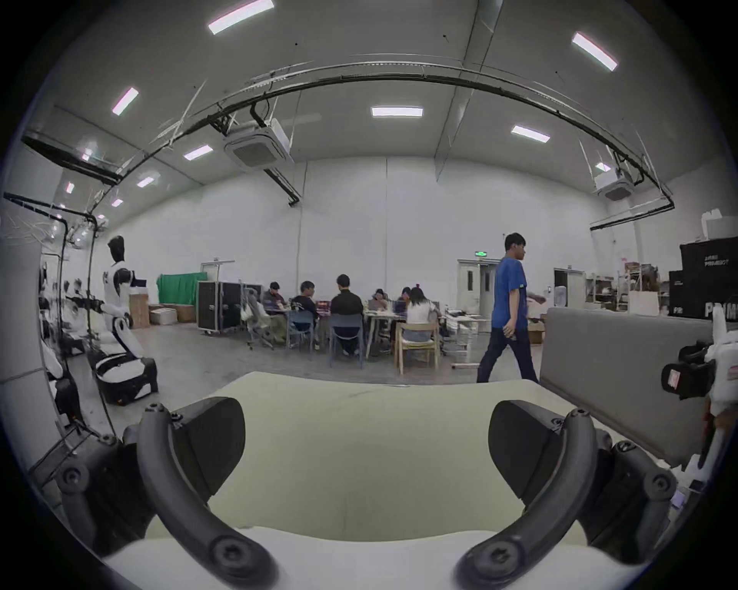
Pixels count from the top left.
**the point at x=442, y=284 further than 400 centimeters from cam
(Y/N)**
Y

